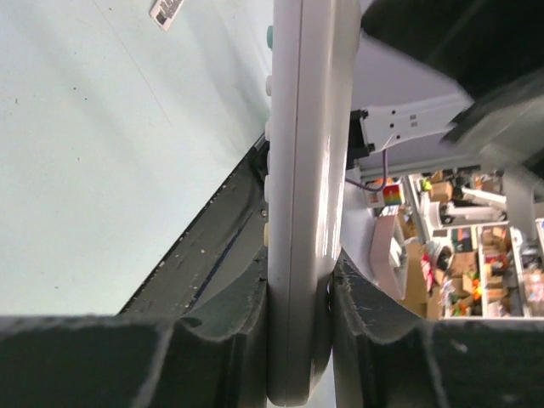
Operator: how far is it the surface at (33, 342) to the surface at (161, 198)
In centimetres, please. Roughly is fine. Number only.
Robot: 37
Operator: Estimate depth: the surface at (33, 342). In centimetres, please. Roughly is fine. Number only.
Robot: 3
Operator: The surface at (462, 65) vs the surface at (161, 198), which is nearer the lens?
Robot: surface at (462, 65)
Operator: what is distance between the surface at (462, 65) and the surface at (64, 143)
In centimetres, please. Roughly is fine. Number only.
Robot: 30
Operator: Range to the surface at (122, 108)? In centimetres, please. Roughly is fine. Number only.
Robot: 37
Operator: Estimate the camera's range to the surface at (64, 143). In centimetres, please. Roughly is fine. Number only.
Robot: 31
